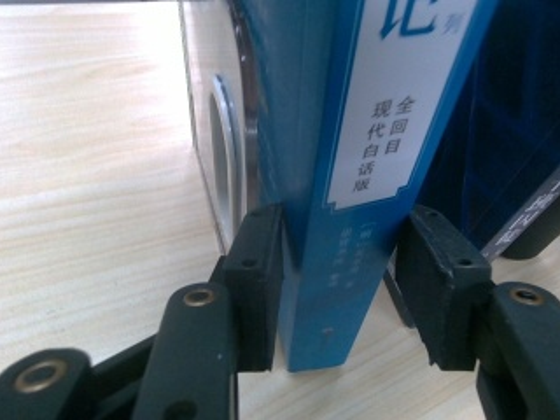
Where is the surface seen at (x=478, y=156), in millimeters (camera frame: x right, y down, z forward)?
(72, -19, 133)

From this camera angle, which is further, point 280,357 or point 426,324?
point 280,357

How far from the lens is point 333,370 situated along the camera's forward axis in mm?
187

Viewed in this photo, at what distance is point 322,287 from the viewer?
99mm

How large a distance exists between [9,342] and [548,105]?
22.9 cm

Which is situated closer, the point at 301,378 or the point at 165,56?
the point at 301,378

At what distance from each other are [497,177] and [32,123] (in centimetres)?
27.2

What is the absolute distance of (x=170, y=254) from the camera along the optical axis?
0.699 feet

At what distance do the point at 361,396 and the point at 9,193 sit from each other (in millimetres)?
218

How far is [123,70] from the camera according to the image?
0.30 metres

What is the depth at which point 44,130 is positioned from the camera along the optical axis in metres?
0.25

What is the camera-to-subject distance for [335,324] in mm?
131

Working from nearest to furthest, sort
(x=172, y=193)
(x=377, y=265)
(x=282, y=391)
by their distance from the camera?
1. (x=377, y=265)
2. (x=282, y=391)
3. (x=172, y=193)

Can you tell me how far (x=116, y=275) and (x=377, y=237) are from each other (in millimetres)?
159

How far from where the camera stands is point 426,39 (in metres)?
0.05

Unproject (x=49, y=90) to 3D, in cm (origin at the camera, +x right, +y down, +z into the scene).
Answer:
(-16.2, -8.5, 27.7)

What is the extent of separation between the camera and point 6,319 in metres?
0.18

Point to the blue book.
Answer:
(354, 217)
